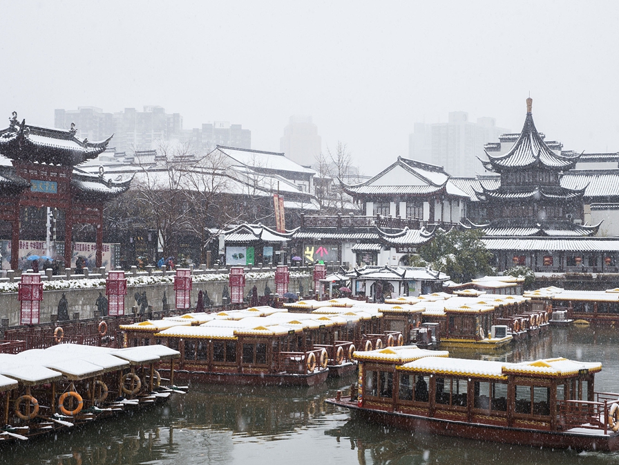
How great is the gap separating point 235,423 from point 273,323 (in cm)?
607

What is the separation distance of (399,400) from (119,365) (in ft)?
25.5

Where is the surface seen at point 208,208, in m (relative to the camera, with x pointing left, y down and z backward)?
(8.07, -1.91, -64.25)

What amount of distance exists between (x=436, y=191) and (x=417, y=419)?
49.3 metres

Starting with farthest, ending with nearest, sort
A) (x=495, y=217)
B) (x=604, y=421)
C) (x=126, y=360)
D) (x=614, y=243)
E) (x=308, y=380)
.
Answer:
(x=495, y=217) → (x=614, y=243) → (x=308, y=380) → (x=126, y=360) → (x=604, y=421)

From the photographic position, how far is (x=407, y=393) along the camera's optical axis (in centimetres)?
2189

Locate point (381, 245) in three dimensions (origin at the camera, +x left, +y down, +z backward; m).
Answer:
(-5.43, 1.02, -60.53)

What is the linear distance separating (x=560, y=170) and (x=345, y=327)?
146ft

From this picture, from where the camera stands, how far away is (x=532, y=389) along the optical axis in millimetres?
19998

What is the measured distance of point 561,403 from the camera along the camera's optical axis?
19.8 meters

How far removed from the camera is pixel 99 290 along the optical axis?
41.5m

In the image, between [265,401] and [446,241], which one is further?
[446,241]

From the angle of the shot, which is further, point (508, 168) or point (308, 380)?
point (508, 168)

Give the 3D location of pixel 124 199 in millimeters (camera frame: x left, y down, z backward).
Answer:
(15106, -2679, -65848)

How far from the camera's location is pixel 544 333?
45.8 m

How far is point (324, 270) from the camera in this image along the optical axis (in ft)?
173

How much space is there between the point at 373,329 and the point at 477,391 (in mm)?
14817

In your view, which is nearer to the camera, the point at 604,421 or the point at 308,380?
the point at 604,421

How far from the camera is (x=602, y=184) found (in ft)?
254

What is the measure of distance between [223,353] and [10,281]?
13.5 metres

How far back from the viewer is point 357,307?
1447 inches

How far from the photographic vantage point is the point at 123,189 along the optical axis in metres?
48.3

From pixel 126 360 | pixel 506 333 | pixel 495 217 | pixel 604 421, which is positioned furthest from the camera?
pixel 495 217
